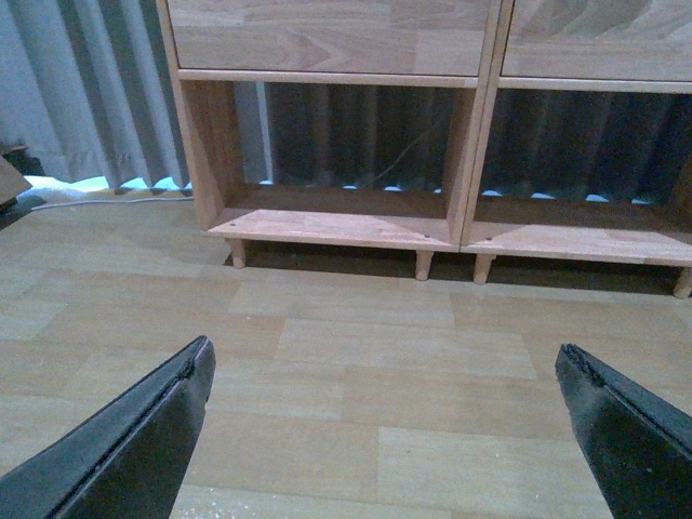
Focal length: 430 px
Along the optical axis, the spot at pixel column 69, row 62 is offset behind the spot at pixel column 177, row 341 by 14 inches.
Relative to the camera, the spot at pixel column 238, row 212 sits at a depth of 45 inches.
In this image, the depth of the spot at pixel column 301, row 152 is roughly 51 inches.
The spot at pixel column 413, row 210 is at a depth of 46 inches.
The camera is separated from the spot at pixel column 277, row 443 by 26 inches.
From where the picture was taken, the spot at pixel column 296, row 47 is about 31 inches away.
